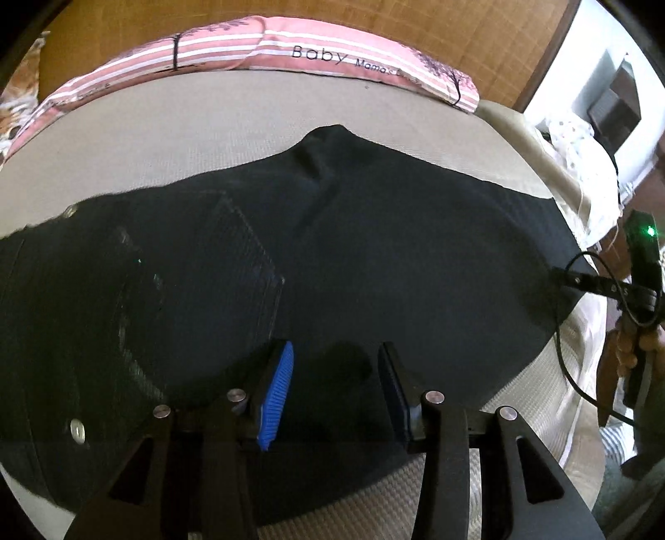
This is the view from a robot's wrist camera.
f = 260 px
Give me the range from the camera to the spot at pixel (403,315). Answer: Estimated at 153 mm.
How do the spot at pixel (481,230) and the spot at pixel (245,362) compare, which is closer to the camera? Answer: Pretty sure it's the spot at pixel (245,362).
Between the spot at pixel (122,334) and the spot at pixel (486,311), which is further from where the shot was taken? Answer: That would be the spot at pixel (486,311).
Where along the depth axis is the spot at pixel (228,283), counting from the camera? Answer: It's roughly 120 mm from the lens.
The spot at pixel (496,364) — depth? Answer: Around 154 mm.
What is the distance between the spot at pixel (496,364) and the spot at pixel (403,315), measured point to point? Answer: That's roughly 87 mm.
